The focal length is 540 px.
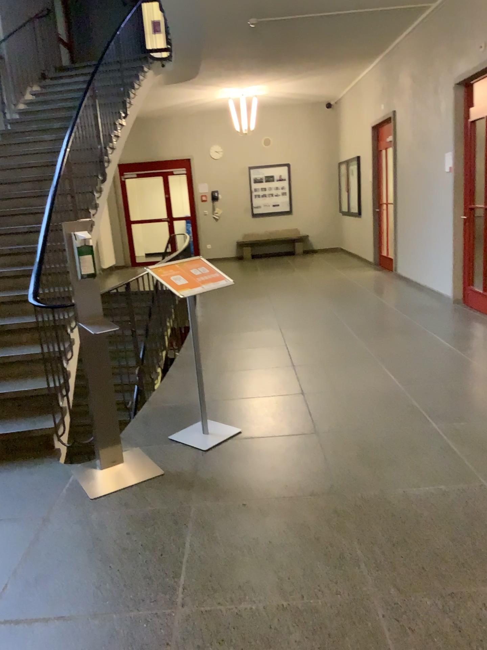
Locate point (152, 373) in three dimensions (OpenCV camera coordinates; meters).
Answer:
(-0.68, 0.42, 4.07)

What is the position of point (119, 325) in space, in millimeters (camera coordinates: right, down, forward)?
(-889, 52, 3902)

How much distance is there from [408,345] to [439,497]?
248 cm

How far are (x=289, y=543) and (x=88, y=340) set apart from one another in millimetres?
1366

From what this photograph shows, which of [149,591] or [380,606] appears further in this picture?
[149,591]

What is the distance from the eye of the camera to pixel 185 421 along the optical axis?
3529 millimetres

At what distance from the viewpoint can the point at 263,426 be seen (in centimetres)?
337

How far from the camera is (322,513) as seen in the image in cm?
240

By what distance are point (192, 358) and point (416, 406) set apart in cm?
208

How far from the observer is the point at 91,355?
2.79 metres

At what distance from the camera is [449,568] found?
199 cm

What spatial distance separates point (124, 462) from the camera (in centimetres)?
300

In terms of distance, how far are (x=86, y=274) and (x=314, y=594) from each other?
1822 millimetres

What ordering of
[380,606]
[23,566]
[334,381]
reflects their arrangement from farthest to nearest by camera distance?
[334,381]
[23,566]
[380,606]

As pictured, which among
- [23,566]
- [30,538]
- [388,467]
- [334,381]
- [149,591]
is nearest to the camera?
[149,591]

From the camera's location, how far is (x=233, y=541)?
2246 millimetres

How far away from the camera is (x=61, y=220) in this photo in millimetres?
3857

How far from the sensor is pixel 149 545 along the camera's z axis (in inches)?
88.9

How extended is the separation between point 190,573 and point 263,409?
166cm

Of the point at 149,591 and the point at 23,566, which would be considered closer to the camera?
the point at 149,591

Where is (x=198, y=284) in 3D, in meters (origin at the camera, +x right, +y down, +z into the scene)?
(-0.25, -0.19, 3.01)

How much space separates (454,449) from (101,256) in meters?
2.10
